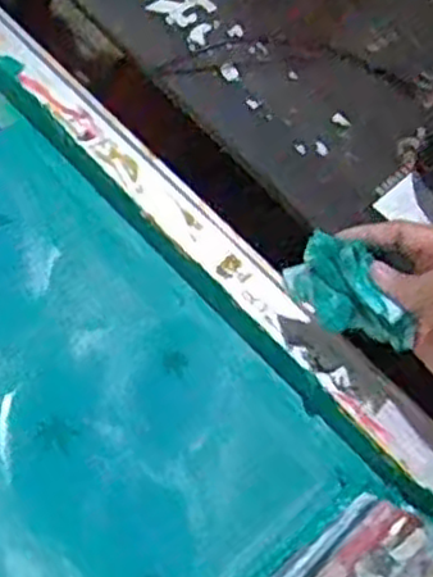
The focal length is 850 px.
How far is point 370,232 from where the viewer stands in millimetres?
545

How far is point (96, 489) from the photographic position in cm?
52.6

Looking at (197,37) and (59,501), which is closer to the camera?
(59,501)

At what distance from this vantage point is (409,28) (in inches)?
30.17

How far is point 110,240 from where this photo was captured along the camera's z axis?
1.983 ft

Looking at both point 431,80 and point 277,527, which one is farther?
point 431,80

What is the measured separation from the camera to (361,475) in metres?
0.55

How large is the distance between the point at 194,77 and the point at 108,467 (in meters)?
0.35

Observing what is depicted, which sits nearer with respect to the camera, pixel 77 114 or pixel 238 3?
pixel 77 114

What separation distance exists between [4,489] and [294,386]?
0.19 m

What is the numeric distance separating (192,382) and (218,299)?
0.06 meters

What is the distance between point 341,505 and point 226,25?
0.43 m

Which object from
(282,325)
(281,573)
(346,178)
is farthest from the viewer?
(346,178)

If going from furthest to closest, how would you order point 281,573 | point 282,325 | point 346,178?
1. point 346,178
2. point 282,325
3. point 281,573

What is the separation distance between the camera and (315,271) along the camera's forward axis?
1.756 ft

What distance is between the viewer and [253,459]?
55.6 cm

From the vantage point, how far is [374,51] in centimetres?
77.1

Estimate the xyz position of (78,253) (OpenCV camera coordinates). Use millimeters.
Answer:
(-97, -25, 596)

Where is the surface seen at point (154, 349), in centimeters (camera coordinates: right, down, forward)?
(-4.2, 4.0, 57.3)

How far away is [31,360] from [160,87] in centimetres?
28.9

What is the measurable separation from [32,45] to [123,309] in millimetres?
238

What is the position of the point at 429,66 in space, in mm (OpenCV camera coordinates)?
(185, -194, 744)

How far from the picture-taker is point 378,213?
697mm
